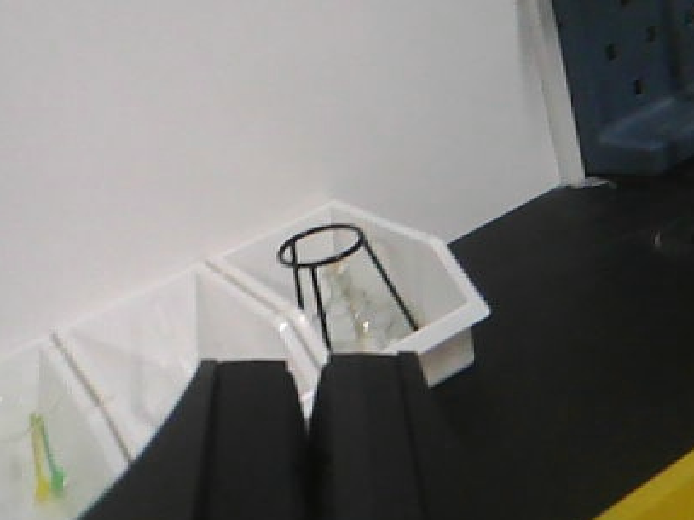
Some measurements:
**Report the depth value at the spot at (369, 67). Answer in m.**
It's roughly 0.878 meters from the lens.

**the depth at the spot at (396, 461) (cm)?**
About 9.3 centimeters from the camera.

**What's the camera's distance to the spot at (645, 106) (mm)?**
It's about 1058 millimeters away.

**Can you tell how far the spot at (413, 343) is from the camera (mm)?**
Its depth is about 700 millimeters.

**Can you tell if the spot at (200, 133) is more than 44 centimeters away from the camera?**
yes

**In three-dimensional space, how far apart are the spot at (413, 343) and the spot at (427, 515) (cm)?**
Around 61.8 centimeters, point to point.

